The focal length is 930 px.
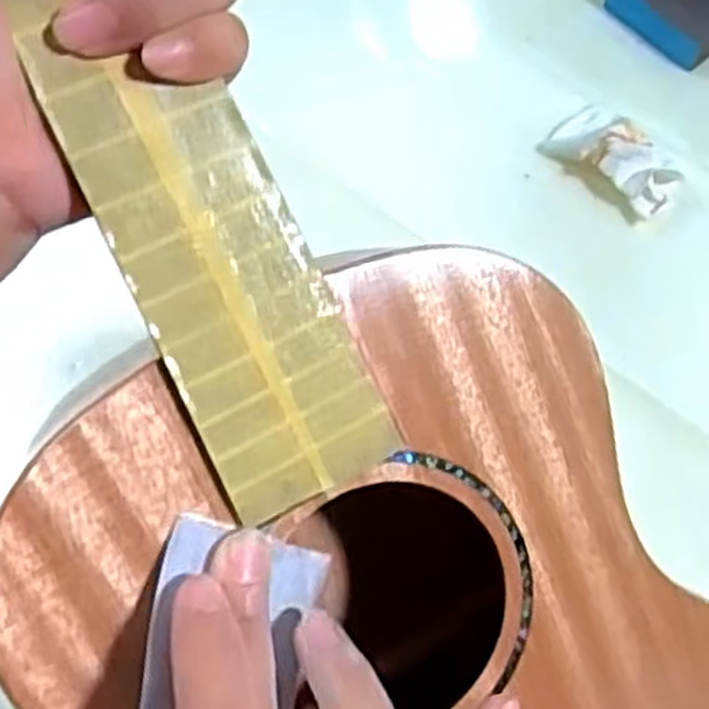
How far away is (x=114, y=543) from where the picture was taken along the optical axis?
0.232m

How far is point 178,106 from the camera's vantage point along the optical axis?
0.222m

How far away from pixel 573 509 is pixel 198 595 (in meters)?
0.109

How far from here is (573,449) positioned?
0.264 m

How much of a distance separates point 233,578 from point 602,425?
0.114 metres

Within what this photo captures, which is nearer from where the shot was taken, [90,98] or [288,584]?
[90,98]

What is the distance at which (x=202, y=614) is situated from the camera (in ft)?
0.706

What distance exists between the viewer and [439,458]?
0.253 metres

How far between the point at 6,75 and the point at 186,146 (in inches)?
1.66

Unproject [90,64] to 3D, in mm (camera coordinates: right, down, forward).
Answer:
(-61, -67, 216)

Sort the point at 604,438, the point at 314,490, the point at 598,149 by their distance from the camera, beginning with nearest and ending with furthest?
1. the point at 314,490
2. the point at 604,438
3. the point at 598,149

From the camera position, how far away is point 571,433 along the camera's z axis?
0.264 meters

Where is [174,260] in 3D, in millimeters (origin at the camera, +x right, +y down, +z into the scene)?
(-43, -23, 225)

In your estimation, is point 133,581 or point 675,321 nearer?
point 133,581

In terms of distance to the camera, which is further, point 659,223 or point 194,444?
point 659,223

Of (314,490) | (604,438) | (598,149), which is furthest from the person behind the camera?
(598,149)

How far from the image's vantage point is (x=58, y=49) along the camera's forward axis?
213 mm

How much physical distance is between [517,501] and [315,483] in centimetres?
6.0

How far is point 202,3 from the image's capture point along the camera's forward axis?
214 mm

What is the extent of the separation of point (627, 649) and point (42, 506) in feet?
0.557

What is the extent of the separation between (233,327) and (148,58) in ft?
0.217

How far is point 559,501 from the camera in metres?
0.264

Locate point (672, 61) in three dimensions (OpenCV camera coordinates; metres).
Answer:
(0.186, -0.172, 0.527)
